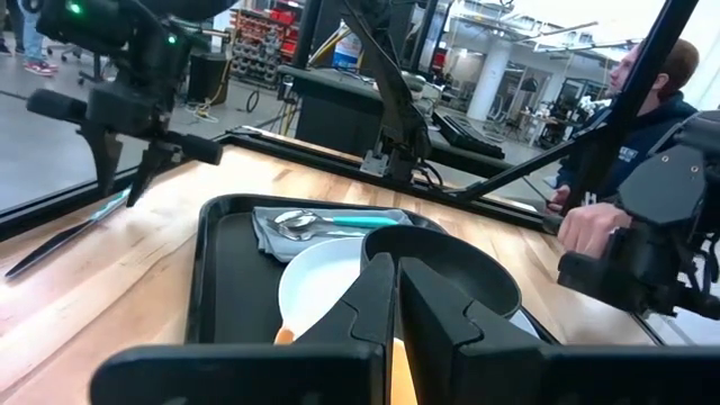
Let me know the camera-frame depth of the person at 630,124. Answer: Approximately 66.0 cm.
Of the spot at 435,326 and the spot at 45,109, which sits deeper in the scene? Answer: The spot at 45,109.
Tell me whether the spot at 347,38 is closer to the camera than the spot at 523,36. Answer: Yes.
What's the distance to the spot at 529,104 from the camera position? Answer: Approximately 392.2 cm.
